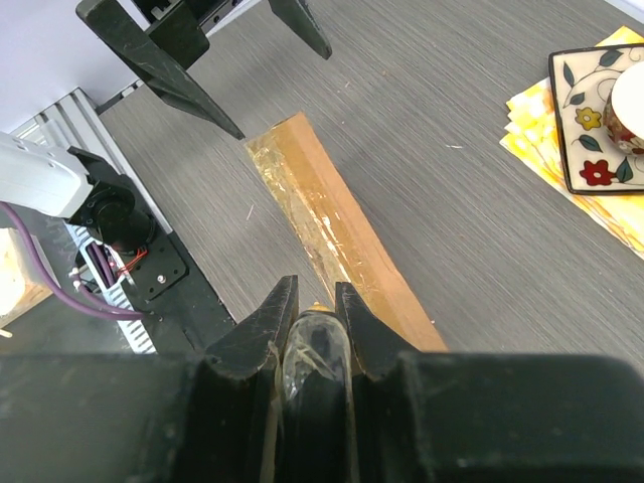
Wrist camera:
Q1. From where this photo was taken, how far away is the spot at x=530, y=117, in inches?
A1. 20

Q2. Which has more distance from the camera: the spot at x=177, y=248 or the spot at x=386, y=317?
A2. spot at x=177, y=248

Q3. Check if the spot at x=367, y=321 is closer to camera than the spot at x=486, y=265.
A3. yes

Q4. Find the distance between the spot at x=124, y=269 and the camera. Give it in inches.
A4. 21

Q5. Tell me how far into the scene the spot at x=203, y=279 sits, measured from the camera. Give it in inches.
A5. 21

